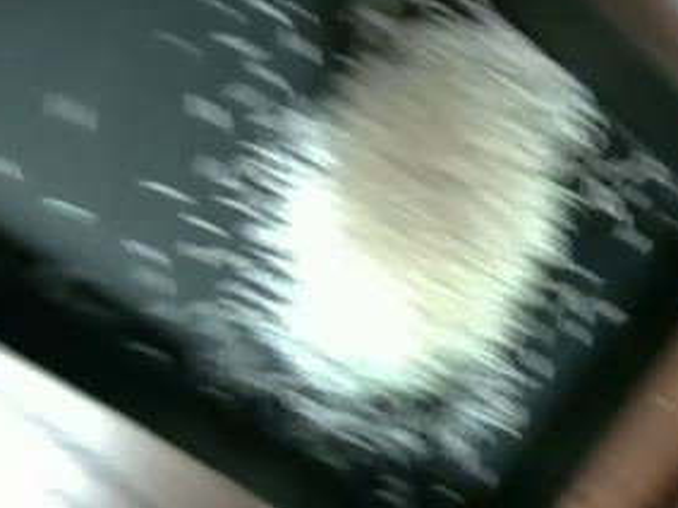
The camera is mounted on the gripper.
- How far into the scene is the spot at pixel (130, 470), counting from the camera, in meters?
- around 0.283 m
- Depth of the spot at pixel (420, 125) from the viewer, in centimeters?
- around 27.6 cm
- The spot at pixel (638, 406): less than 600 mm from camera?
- yes
